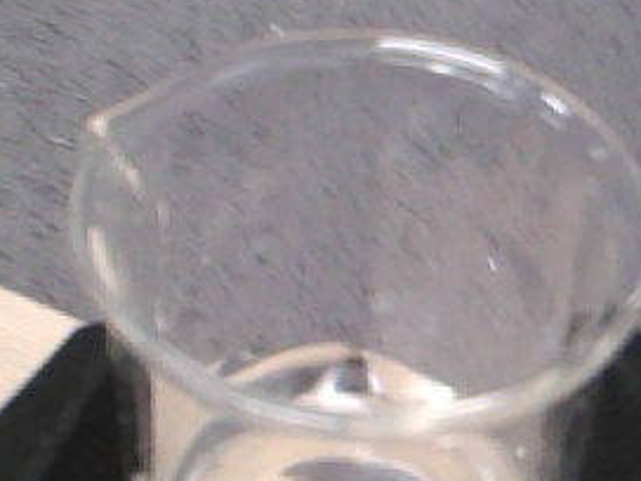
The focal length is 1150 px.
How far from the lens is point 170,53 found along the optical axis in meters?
0.38

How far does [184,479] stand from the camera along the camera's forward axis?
96 millimetres

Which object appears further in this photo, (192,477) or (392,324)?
(392,324)

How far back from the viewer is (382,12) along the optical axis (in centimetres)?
40.8

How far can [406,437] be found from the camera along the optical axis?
0.279 ft

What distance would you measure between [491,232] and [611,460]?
0.02 metres

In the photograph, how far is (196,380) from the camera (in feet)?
0.25

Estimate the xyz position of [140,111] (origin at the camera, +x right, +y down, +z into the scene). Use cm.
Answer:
(-1.5, -1.1, 9.8)

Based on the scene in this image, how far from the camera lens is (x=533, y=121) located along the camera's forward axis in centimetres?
10.6

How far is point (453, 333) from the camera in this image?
11.5 centimetres

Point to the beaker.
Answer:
(357, 328)

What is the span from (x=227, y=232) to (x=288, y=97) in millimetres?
15

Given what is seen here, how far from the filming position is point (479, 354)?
0.11 m

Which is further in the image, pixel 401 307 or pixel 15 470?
pixel 401 307

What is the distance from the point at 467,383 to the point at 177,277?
3.2cm

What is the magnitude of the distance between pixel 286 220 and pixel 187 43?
0.29 meters

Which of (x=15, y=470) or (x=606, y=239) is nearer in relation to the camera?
(x=15, y=470)

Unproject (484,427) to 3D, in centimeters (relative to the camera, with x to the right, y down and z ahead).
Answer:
(1.3, 1.4, 9.2)
